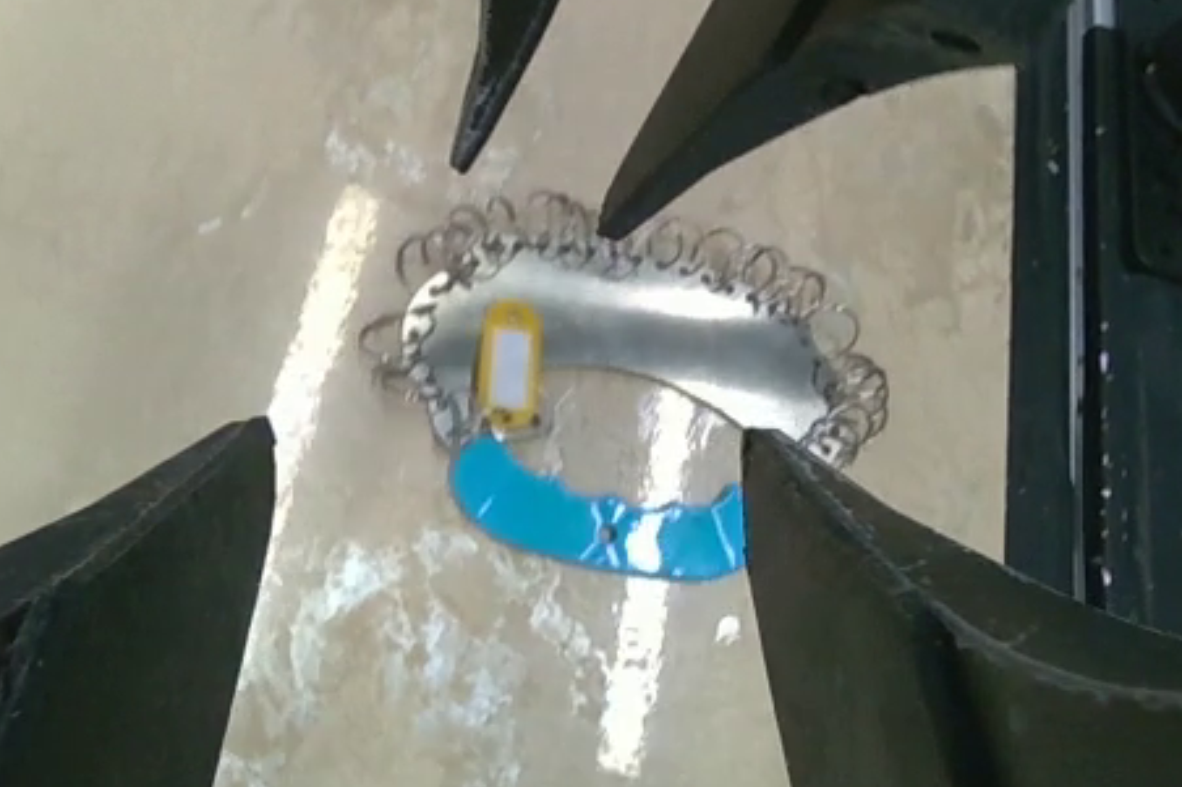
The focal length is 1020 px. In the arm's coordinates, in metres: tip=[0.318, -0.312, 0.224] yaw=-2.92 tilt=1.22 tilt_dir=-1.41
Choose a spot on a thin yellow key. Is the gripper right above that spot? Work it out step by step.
Thin yellow key: at (511, 338)
Spot straight below the gripper: (424, 582)
Gap right in the image ≈ 0.028 m
Gap up in the image ≈ 0.087 m
Image right, in the arm's axes = (cos(yaw), sin(yaw)) = (cos(-2.92), sin(-2.92)) = (-0.976, -0.220)
Image up, in the arm's axes = (-sin(yaw), cos(yaw)) = (0.220, -0.976)
Move = gap right × image right + gap up × image up = 0.028 × (-0.976, -0.220) + 0.087 × (0.220, -0.976) = (-0.008, -0.091) m
Target = tip + move = (0.318, -0.312) + (-0.008, -0.091) = (0.310, -0.403) m
Distance to move = √((-0.008)² + (-0.091)²) = 0.091 m
Lined up (within 0.02 m)? 0.091 ≥ 0.02, so no
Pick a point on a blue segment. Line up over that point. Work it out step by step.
Blue segment: at (675, 545)
Spot straight below the gripper: (424, 582)
Gap right in the image ≈ 0.089 m
Gap up in the image ≈ 0.014 m
Image right, in the arm's axes = (cos(yaw), sin(yaw)) = (cos(-2.92), sin(-2.92)) = (-0.976, -0.220)
Image up, in the arm's axes = (-sin(yaw), cos(yaw)) = (0.220, -0.976)
Move = gap right × image right + gap up × image up = 0.089 × (-0.976, -0.220) + 0.014 × (0.220, -0.976) = (-0.084, -0.033) m
Target = tip + move = (0.318, -0.312) + (-0.084, -0.033) = (0.234, -0.345) m
Distance to move = √((-0.084)² + (-0.033)²) = 0.090 m
Lined up before moving (within 0.02 m)? 0.090 ≥ 0.02, so no
